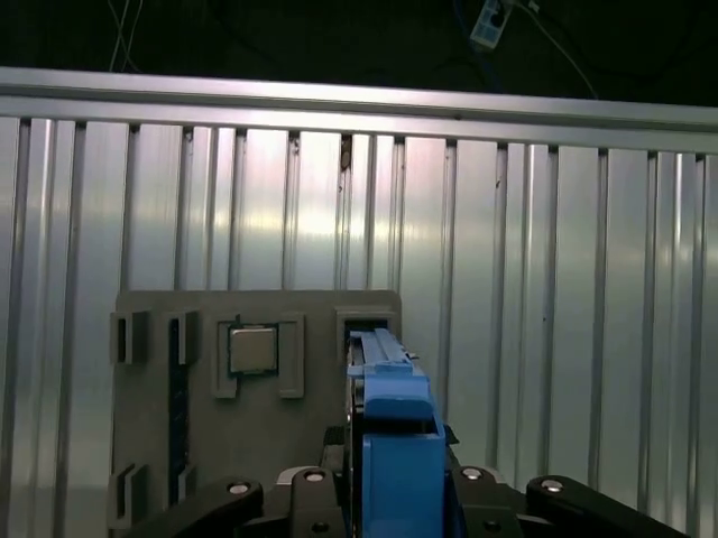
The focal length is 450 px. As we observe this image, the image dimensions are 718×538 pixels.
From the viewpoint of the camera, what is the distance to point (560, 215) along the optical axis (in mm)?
344

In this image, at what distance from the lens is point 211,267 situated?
33.2 centimetres

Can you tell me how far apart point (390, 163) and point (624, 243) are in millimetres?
193

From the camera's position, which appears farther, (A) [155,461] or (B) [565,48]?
(B) [565,48]

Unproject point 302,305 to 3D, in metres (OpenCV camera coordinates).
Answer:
(-0.039, 0.023, 0.324)

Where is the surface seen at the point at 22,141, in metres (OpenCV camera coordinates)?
(-0.252, -0.100, 0.332)

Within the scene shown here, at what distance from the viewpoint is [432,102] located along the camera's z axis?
33.9 cm

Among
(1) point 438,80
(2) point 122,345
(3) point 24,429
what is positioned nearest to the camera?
(2) point 122,345

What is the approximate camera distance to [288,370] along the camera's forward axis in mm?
317

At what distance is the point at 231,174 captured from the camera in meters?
0.34

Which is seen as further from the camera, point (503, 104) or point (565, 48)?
point (565, 48)

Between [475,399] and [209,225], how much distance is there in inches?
9.45

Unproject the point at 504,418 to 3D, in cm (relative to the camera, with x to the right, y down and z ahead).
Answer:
(11.3, 11.0, 33.7)

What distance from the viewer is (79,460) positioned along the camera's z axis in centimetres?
32.5

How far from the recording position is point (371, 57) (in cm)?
118.5

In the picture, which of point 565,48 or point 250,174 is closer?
point 250,174

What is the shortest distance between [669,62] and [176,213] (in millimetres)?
1468

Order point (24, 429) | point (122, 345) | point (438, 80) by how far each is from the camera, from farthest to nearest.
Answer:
point (438, 80) > point (24, 429) > point (122, 345)

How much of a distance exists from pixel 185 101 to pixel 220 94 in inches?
1.15

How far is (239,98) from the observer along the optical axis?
1.099 ft

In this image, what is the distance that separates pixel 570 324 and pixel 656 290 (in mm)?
75

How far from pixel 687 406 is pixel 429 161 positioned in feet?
0.91

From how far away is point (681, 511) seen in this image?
340mm
